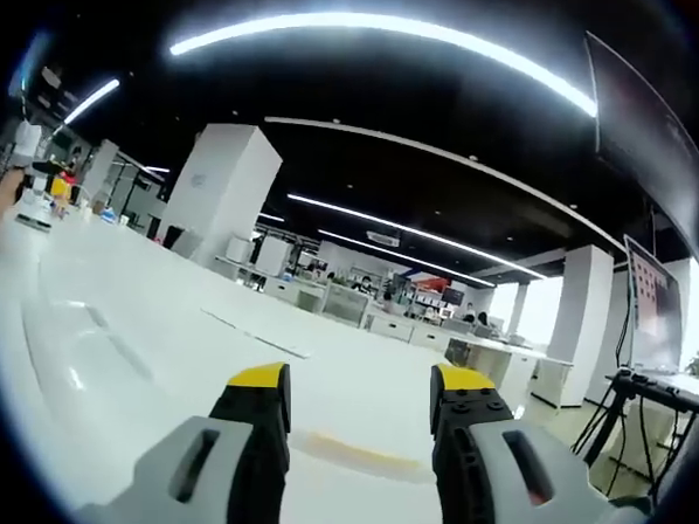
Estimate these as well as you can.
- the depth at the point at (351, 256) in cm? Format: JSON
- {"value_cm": 475}
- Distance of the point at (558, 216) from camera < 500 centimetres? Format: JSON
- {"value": true}
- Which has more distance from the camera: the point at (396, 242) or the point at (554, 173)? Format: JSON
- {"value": "point at (396, 242)"}
